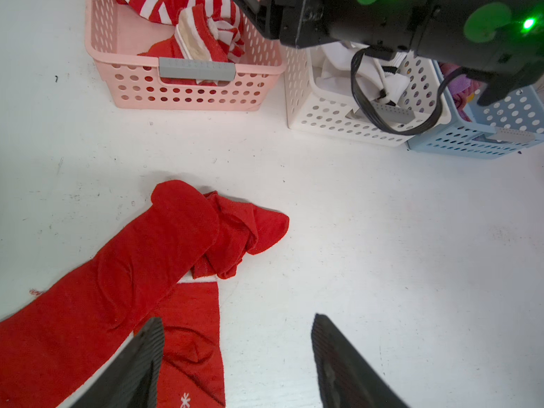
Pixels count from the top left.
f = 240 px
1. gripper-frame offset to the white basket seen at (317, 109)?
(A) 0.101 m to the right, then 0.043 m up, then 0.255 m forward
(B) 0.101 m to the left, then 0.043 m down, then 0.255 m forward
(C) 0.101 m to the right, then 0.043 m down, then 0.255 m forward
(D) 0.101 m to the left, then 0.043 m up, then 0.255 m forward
A
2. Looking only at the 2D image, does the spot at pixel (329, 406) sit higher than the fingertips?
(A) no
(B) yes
A
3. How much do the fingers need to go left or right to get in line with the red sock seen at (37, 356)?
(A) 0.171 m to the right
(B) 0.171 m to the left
B
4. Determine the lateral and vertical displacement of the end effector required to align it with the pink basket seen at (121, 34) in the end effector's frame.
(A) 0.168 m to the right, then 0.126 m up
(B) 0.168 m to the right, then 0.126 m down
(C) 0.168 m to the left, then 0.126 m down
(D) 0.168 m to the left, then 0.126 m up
D
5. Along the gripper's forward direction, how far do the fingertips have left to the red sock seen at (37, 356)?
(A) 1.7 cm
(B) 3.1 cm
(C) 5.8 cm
C
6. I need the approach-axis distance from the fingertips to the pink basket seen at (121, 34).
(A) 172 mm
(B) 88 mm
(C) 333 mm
C
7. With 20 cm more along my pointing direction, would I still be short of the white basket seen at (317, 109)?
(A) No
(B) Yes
B
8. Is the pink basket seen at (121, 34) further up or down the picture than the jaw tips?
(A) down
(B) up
B
